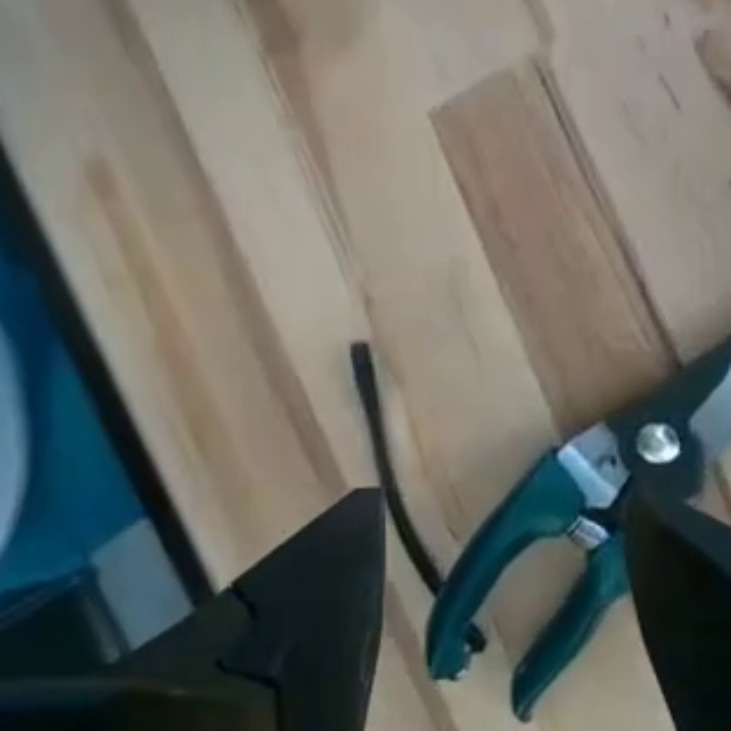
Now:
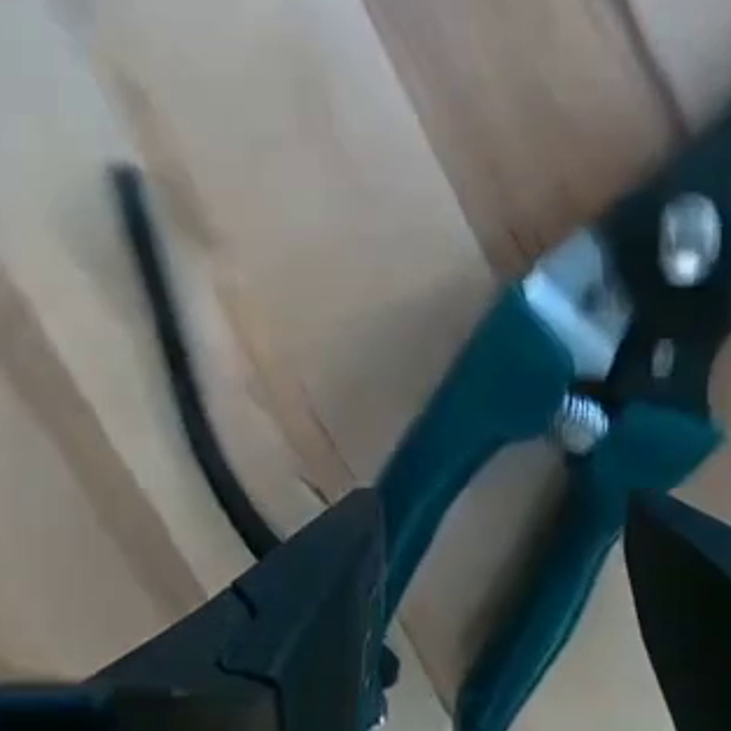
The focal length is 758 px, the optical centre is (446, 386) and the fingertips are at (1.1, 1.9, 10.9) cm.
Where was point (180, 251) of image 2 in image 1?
[387, 387]
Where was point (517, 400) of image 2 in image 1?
[551, 512]
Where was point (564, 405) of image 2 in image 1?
[578, 521]
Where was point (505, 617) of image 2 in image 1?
[549, 629]
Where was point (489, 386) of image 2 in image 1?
[536, 500]
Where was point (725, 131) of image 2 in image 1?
[686, 379]
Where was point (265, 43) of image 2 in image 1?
[437, 284]
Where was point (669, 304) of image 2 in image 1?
[650, 471]
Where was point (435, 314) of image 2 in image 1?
[526, 444]
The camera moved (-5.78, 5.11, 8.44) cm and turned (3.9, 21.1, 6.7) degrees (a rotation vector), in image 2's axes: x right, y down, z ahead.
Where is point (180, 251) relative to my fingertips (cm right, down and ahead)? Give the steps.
Same point in image 1: (387, 387)
Lens distortion: small
With the camera's turn undone = (387, 387) rotated by (-3.9, -21.1, -6.7) degrees = (87, 467)
Shift in y = 467 - 251 = 216 px
Pixels from centre = 467 - 386 = 81 px
Depth = (focal length * move down - pixels from centre * move ahead) / shift = (758 * 5.11 - 81 * 8.44) / 216 = (3873.38 - 683.64) / 216 = 3189.74 / 216 = 14.8 cm
Right of the camera = (x - centre x) * depth / focal length = (180 - 446) * 14.8 / 758 = -5.2 cm
Down from the camera = (y - centre y) * depth / focal length = (251 - 386) * 14.8 / 758 = -2.6 cm
From the fingertips = (right, down, depth) - fingertips = (-5.2, -2.6, 14.8) - (1.1, 1.9, 10.9) = (-6.3, -4.5, 3.9) cm
Would the fingertips close on that exact spot? no
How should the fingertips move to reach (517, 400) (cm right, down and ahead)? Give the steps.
Same point in image 1: (551, 512)
Lens distortion: small
With the camera's turn undone = (551, 512) rotated by (-3.9, -21.1, -6.7) degrees = (286, 571)
Shift in x = 286 - 517 = -231 px
Pixels from centre = 286 - 446 = -160 px
Depth = (focal length * move right - pixels from centre * move ahead) / shift = (758 * (-5.78) - (-160) * 8.44) / (-231) = (-4381.24 - (-1350.4)) / (-231) = -3030.84 / (-231) = 13.1 cm
Right of the camera = (x - centre x) * depth / focal length = (517 - 446) * 13.1 / 758 = 1.2 cm
Down from the camera = (y - centre y) * depth / focal length = (400 - 386) * 13.1 / 758 = 0.2 cm
From the fingertips = (right, down, depth) - fingertips = (1.2, 0.2, 13.1) - (1.1, 1.9, 10.9) = (0.1, -1.7, 2.2) cm
Would the fingertips close on that exact spot? no
